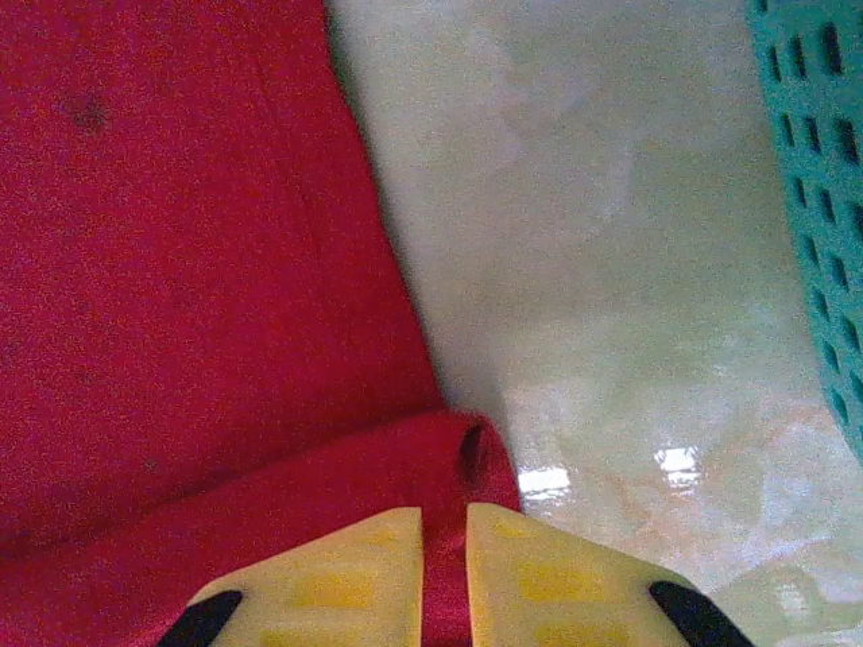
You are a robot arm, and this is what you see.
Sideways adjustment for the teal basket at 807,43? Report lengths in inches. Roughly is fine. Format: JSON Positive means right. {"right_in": 2}
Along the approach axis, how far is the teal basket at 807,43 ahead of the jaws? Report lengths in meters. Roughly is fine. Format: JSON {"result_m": 0.02}
